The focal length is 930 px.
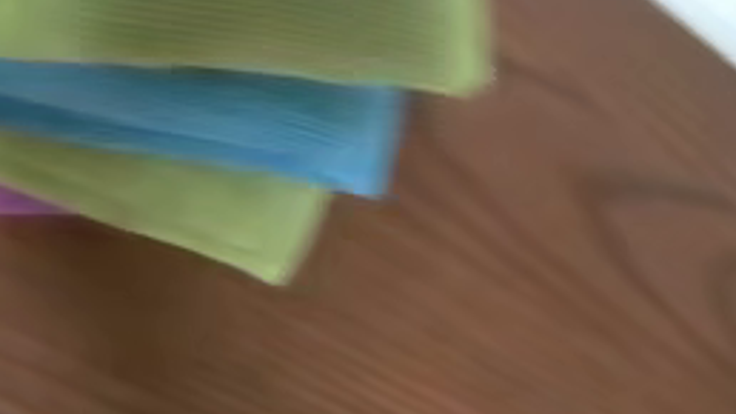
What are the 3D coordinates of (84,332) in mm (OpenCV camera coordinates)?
(-96, 42, 301)

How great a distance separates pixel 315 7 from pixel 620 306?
0.843 ft

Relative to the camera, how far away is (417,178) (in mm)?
384

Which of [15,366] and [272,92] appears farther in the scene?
[15,366]

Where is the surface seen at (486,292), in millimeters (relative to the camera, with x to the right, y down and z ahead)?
(48, 37, 397)

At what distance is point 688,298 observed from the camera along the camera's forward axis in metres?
0.47

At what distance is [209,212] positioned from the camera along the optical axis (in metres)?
0.29

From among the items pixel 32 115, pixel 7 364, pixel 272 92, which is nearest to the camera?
pixel 32 115

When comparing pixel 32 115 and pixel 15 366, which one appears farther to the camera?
pixel 15 366

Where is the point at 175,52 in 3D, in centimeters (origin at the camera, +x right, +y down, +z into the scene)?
(-4.6, -3.6, 21.9)

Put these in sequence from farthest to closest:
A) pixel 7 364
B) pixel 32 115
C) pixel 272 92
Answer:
pixel 7 364 > pixel 272 92 > pixel 32 115

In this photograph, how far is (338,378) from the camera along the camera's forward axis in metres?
0.35

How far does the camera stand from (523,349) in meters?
0.41

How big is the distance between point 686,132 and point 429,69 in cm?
25.8

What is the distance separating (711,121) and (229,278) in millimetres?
278

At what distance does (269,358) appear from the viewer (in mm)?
338

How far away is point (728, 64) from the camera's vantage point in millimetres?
502

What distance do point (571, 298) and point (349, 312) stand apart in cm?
11.7

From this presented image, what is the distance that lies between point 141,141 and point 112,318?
81 millimetres

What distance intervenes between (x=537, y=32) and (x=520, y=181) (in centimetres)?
6.9

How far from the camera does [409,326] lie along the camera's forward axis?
1.227ft

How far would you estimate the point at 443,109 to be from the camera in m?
0.40
